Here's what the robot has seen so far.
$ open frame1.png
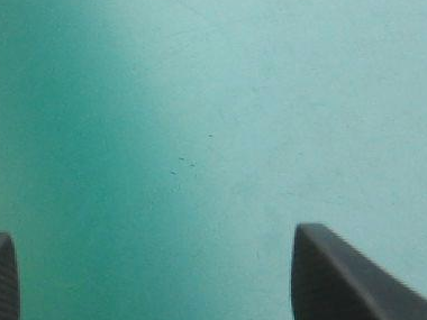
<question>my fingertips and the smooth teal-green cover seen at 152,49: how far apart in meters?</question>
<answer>~0.377 metres</answer>
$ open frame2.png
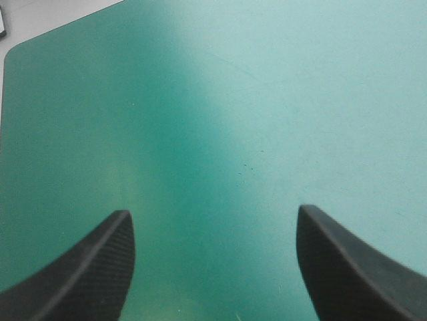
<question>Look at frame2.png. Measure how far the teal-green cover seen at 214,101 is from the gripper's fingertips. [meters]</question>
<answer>~0.378 metres</answer>
